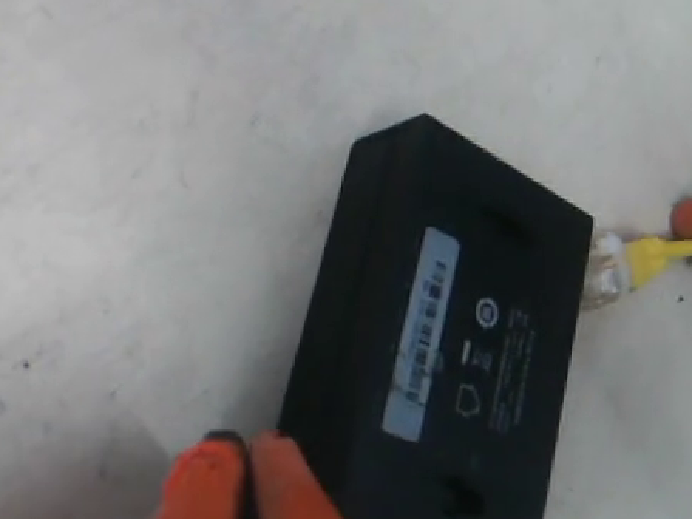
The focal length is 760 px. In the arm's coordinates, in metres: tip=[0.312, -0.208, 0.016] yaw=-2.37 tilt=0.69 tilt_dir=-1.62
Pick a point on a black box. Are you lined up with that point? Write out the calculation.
Black box: pixel (422, 407)
Where the gripper would land if it went straight down: (197, 470)
Gap right in the image ~ 0.032 m
Gap up in the image ~ 0.011 m
Image right, in the arm's axes = (cos(yaw), sin(yaw)) = (cos(-2.37), sin(-2.37)) = (-0.717, -0.697)
Image up, in the arm's axes = (-sin(yaw), cos(yaw)) = (0.697, -0.717)
Move = gap right * image right + gap up * image up = 0.032 * (-0.717, -0.697) + 0.011 * (0.697, -0.717) = (-0.015, -0.030) m
Target = tip + move = (0.312, -0.208) + (-0.015, -0.030) = (0.297, -0.238) m
Length of the move = sqrt((-0.015)**2 + (-0.030)**2) = 0.034 m
Lined up (within 0.02 m)? 0.034 >= 0.02, so no
